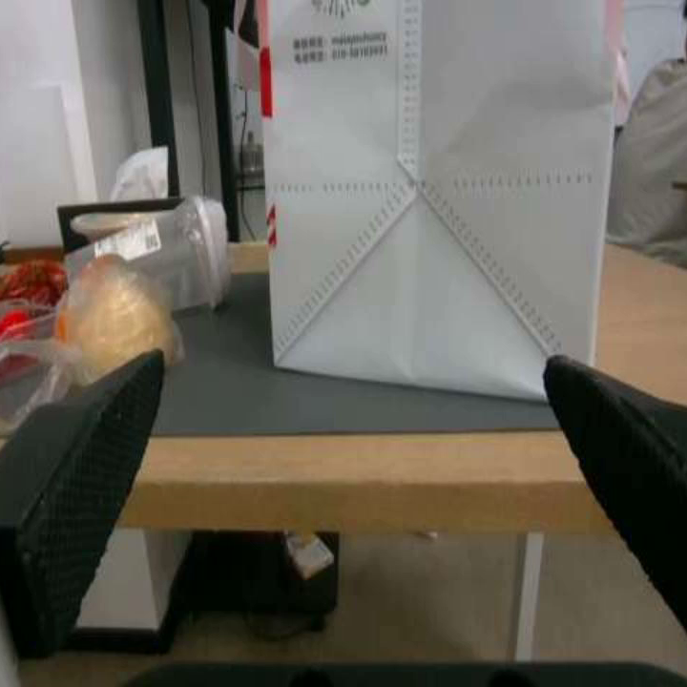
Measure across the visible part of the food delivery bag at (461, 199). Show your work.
Actual span: about 18.4 cm
Edge pixels: (266, 199), (607, 199)
Span in pixels = 607 - 266 = 341 px
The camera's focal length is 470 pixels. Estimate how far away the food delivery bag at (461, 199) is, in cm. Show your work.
Distance from the camera = focal length * actual span / span in pixels = 470 * 18.4 / 341 = 25.4 cm
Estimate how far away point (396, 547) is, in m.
1.342
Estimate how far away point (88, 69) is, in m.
0.809
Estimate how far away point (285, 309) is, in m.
0.302
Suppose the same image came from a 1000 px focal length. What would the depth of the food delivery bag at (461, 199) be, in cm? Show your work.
Distance from the camera = focal length * actual span / span in pixels = 1000 * 18.4 / 341 = 54.0 cm
